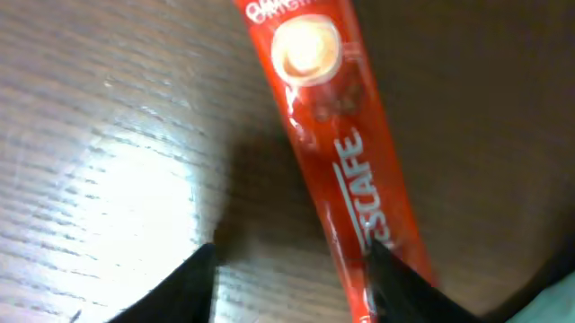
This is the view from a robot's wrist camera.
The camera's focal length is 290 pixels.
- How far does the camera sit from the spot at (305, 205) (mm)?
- 100 mm
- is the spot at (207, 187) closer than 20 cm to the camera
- yes
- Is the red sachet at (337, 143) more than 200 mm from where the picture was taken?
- no
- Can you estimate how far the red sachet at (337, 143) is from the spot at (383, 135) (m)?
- 0.016 m
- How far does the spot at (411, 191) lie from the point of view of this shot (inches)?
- 4.0 in
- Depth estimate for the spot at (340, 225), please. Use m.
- 0.094 m
